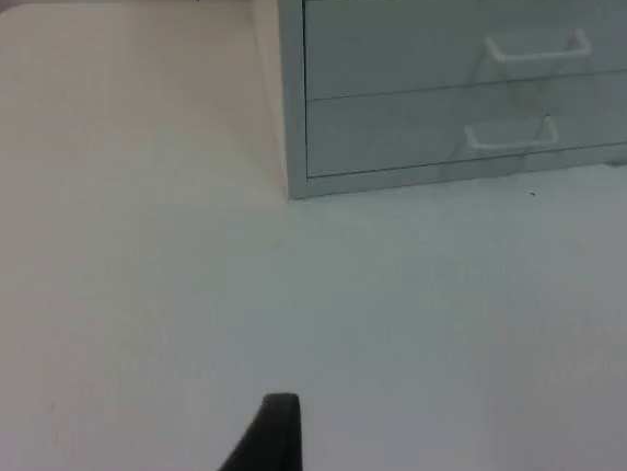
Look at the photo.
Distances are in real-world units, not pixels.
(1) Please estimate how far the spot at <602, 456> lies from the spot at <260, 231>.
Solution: Close to 280 millimeters.
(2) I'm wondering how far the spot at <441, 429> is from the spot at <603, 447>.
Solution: I get 97 millimeters.
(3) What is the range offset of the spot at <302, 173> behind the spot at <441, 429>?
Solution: 112 millimeters.
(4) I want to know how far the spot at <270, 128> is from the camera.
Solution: Estimated at 603 millimeters.
